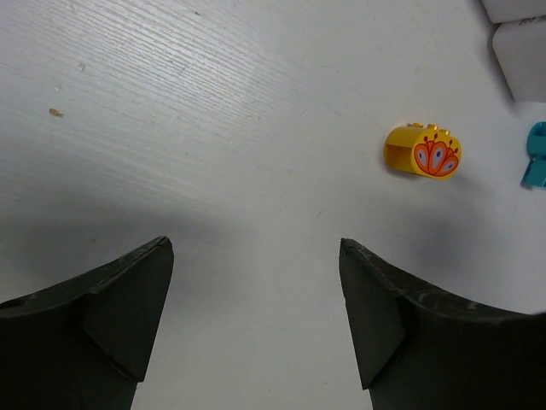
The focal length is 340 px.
**Question:** Robot, is the cyan lego at pixel (535,166) under 31 cm from your finger tips? (yes/no)
**Answer:** no

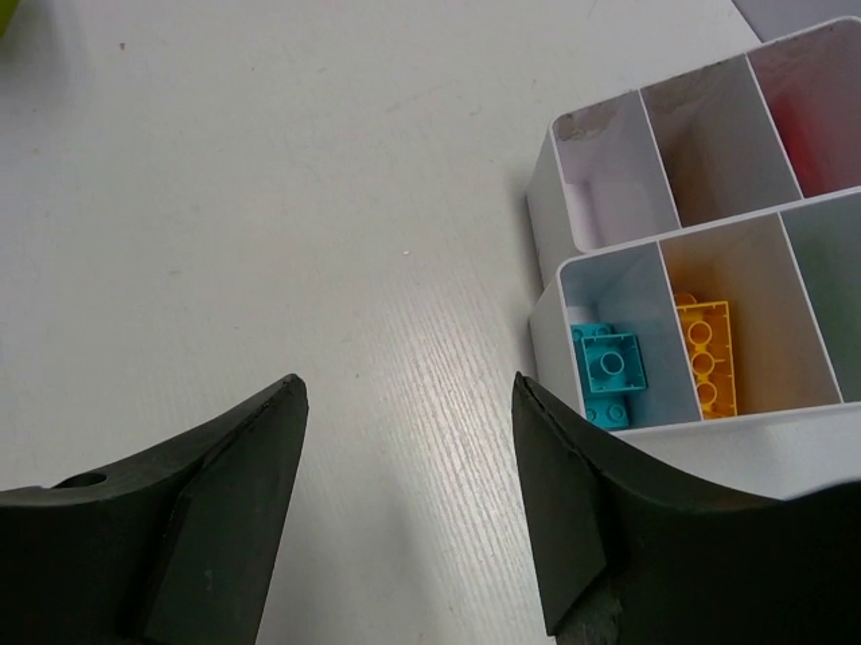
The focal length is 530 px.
**Question:** Robot, is the containers at pixel (545,202) under 10 cm from your finger tips? (yes/no)
**Answer:** no

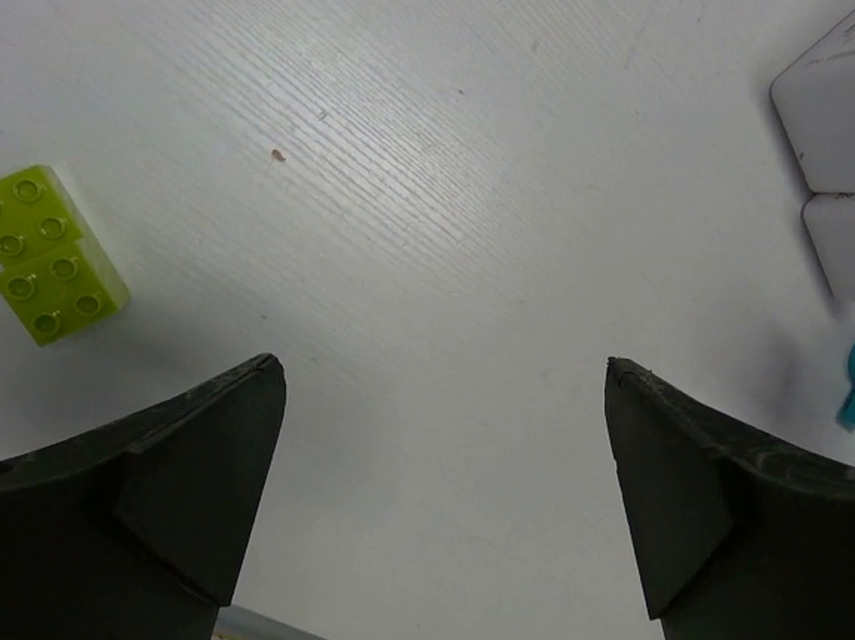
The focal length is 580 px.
**Question:** Robot, is the lime lego at pixel (57,254) under 40 cm from your finger tips? (yes/no)
**Answer:** yes

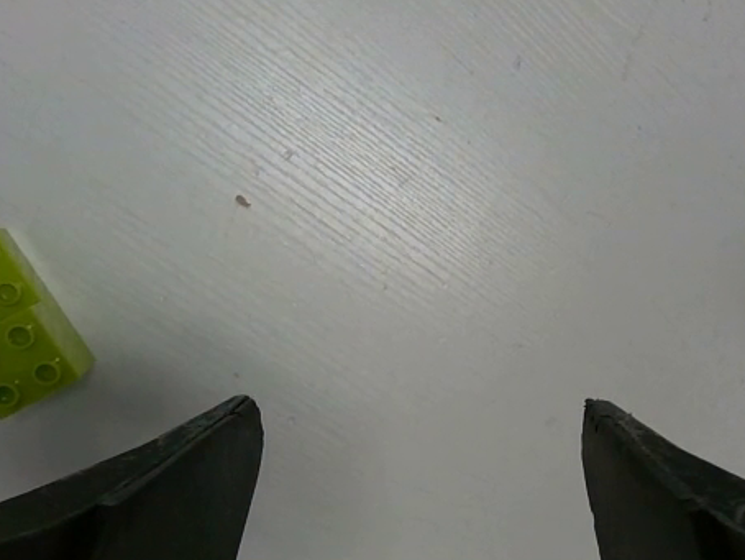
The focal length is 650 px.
**Question:** Robot, is the lime brick at pixel (5,322) under 7 cm from your finger tips? (yes/no)
**Answer:** no

